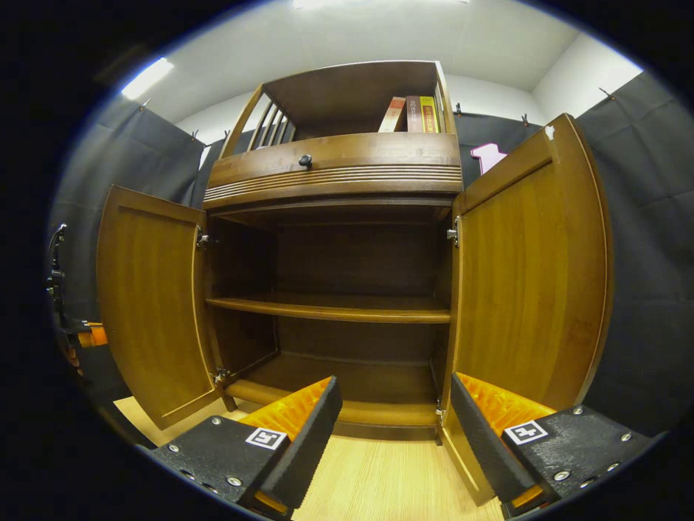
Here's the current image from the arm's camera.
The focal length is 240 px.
Depth-wise, which is further back, the spot at pixel (477, 200) or the spot at pixel (345, 277)?
A) the spot at pixel (345, 277)
B) the spot at pixel (477, 200)

A)

Say the depth of the spot at pixel (403, 235).
A) 110.4 cm
B) 158.5 cm
C) 76.9 cm

C)

how far away is the spot at pixel (326, 242) from the camera in this shot
A) 136.3 cm
B) 28.6 cm
C) 81.0 cm
D) 48.2 cm

C)

I'd like to know how much farther the spot at pixel (365, 367) is than the spot at pixel (536, 243) from where the camera is.
A) 109.3 cm
B) 57.5 cm

B)

Would you say the spot at pixel (446, 253) sits under 30 cm away from the camera?
A) Yes
B) No

B)

Between the spot at pixel (365, 367) and the spot at pixel (536, 243), how far is it?
A) 35.0 cm
B) 72.4 cm

B)

Next, the distance between the spot at pixel (326, 242) and the spot at pixel (446, 253).
A) 61.2 cm
B) 42.5 cm
C) 88.0 cm

B)

